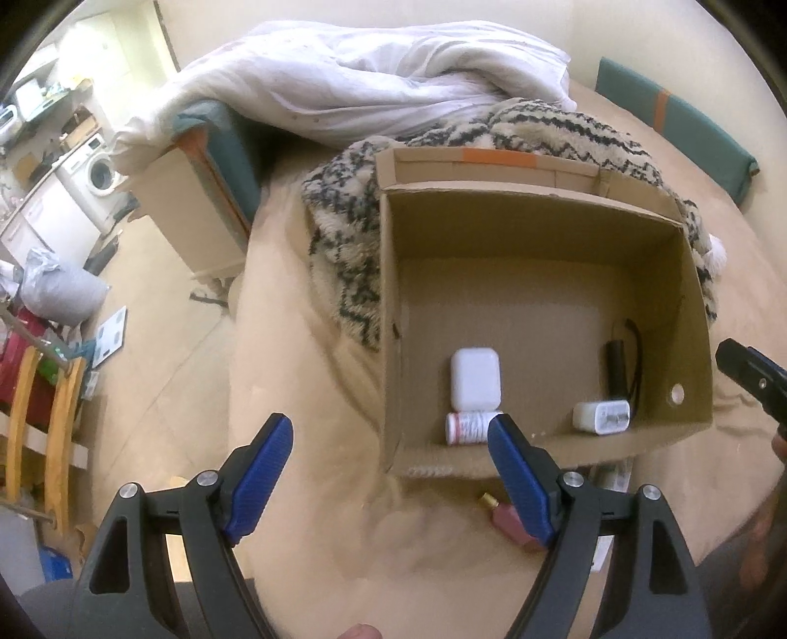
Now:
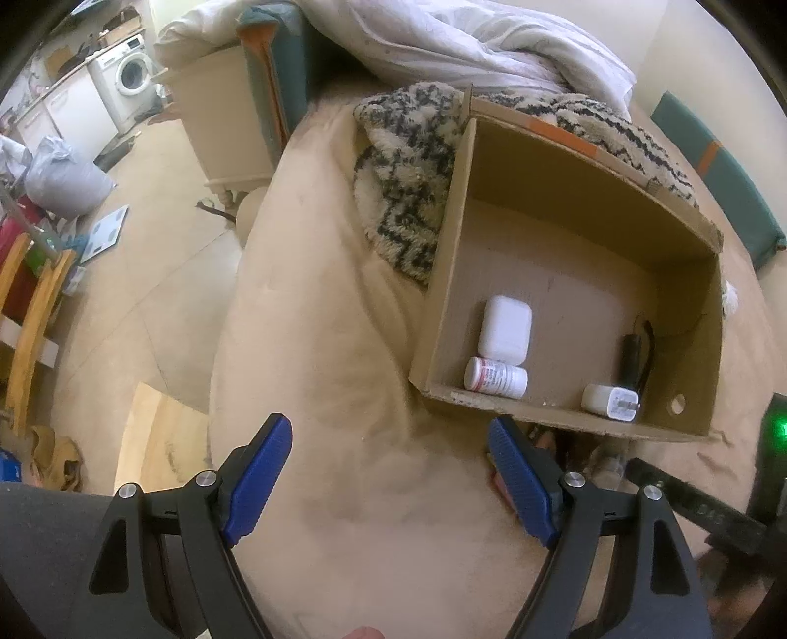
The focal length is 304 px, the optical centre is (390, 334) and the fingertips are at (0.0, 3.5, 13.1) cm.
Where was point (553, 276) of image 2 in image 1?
[514, 310]
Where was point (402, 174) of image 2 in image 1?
[346, 256]
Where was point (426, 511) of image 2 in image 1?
[433, 559]
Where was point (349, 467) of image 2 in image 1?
[355, 533]
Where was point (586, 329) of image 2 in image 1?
[560, 351]
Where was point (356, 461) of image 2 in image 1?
[360, 526]
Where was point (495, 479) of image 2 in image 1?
[494, 519]
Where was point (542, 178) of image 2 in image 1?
[472, 223]
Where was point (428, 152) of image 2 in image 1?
[367, 224]
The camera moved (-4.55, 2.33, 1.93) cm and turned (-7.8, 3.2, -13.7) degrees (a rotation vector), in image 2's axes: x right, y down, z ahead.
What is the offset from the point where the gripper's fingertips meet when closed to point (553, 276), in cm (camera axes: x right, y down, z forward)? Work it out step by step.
Same point in image 1: (514, 310)
Lens distortion: too large to triangulate
Estimated depth ≈ 25.9 cm
Right of the camera ≈ 15.7 cm
Down from the camera ≈ -5.6 cm
Offset = (right, down, depth) - fingertips = (15.7, -5.6, 25.9) - (0.0, 3.5, 13.1) = (15.7, -9.1, 12.8) cm
Between the fingers? no
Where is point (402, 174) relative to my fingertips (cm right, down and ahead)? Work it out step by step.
Same point in image 1: (346, 256)
Lens distortion: noticeable, but triangulation still works here
Without the rotation = (346, 256) rotated by (7.8, -3.2, 13.7) degrees = (352, 199)
Disparity in x = 352 - 402 = -50 px
Pixels from centre = 352 - 390 = -38 px
Depth = (focal length * move right - pixels from centre * move ahead) / disparity = (304 * (-4.55) - (-38) * 1.93) / (-50) = (-1383.2 - (-73.34)) / (-50) = -1309.86 / (-50) = 26.2 cm
Right of the camera ≈ 1.1 cm
Down from the camera ≈ -15.3 cm
Offset = (right, down, depth) - fingertips = (1.1, -15.3, 26.2) - (0.0, 3.5, 13.1) = (1.1, -18.8, 13.1) cm
Between the fingers? no
